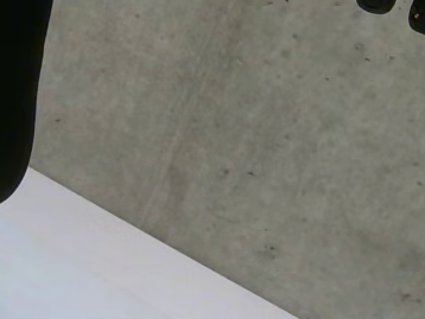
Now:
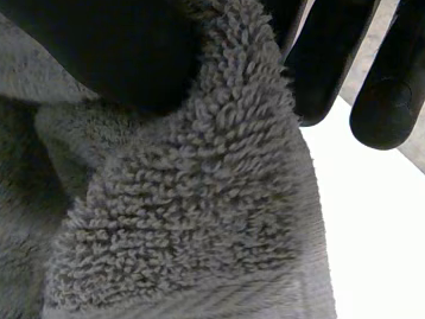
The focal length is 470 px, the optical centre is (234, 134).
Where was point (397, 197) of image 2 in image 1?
out of view
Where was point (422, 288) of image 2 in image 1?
out of view
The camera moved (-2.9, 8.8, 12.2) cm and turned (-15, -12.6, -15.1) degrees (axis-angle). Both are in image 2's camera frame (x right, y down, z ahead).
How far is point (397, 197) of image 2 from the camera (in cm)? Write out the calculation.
Match in image 1: out of view, so can't triangulate
Depth by eye ≈ 49.4 cm
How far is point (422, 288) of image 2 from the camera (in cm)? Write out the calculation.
Match in image 1: out of view, so can't triangulate
Depth by eye ≈ 38.9 cm
